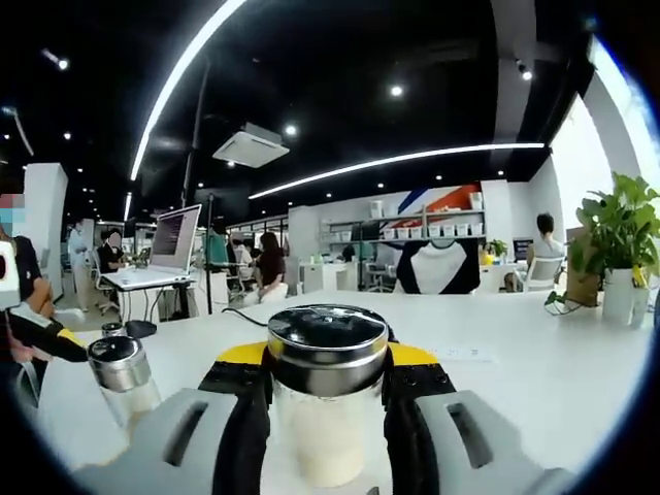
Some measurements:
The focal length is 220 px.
depth reading for the seasoning bottle @ 328,397: 8 cm.
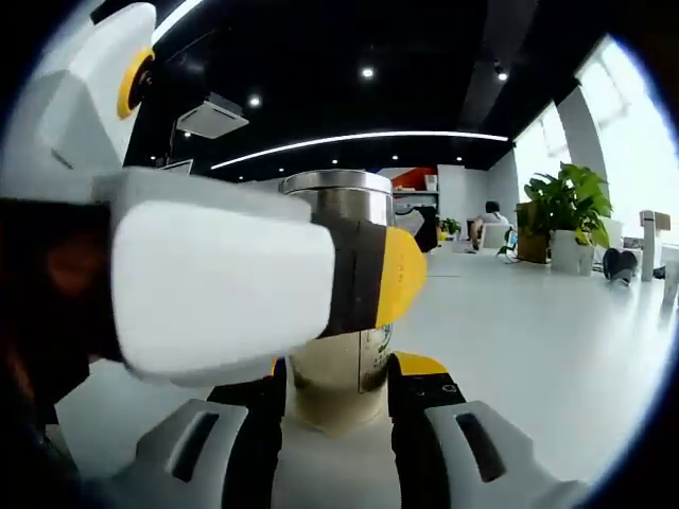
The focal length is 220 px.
depth reading for the spot at pixel 369,402: 9 cm.
